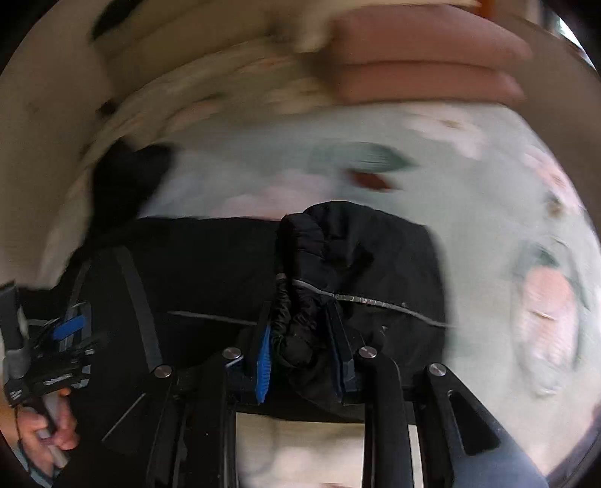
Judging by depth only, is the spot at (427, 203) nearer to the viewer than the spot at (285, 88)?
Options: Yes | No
Yes
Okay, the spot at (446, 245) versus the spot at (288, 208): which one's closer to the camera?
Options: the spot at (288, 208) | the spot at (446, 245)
the spot at (446, 245)
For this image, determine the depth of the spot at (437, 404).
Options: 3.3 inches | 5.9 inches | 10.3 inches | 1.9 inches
1.9 inches
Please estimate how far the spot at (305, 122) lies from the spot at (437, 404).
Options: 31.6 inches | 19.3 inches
19.3 inches
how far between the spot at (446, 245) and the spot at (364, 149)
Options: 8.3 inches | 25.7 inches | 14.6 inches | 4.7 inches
8.3 inches
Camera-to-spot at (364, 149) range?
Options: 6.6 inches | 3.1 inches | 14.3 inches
14.3 inches
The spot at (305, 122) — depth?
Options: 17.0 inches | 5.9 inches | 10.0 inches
17.0 inches
